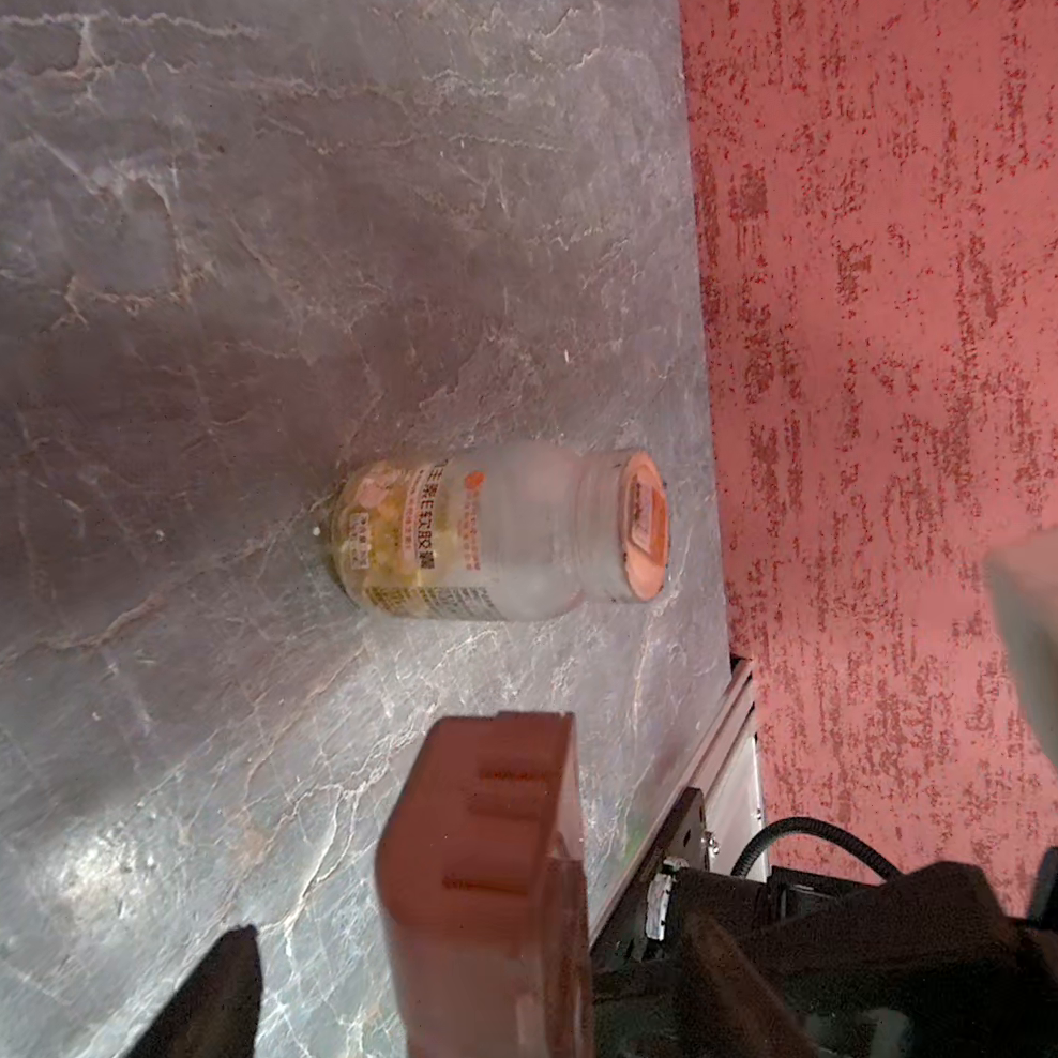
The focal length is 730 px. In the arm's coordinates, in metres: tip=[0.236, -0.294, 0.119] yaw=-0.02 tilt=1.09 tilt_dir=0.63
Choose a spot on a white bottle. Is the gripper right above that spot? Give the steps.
White bottle: at (515, 531)
Going straight down, the gripper lands at: (32, 842)
Gap right in the image ≈ 0.087 m
Gap up in the image ≈ 0.066 m
Image right, in the arm's axes = (cos(yaw), sin(yaw)) = (cos(-0.02), sin(-0.02)) = (1.000, -0.020)
Image up, in the arm's axes = (-sin(yaw), cos(yaw)) = (0.020, 1.000)
Move = gap right × image right + gap up × image up = 0.087 × (1.000, -0.020) + 0.066 × (0.020, 1.000) = (0.088, 0.064) m
Target = tip + move = (0.236, -0.294) + (0.088, 0.064) = (0.324, -0.230) m
Length of the move = √(0.088² + 0.064²) = 0.109 m
Lined up (within 0.02 m)? 0.109 ≥ 0.02, so no
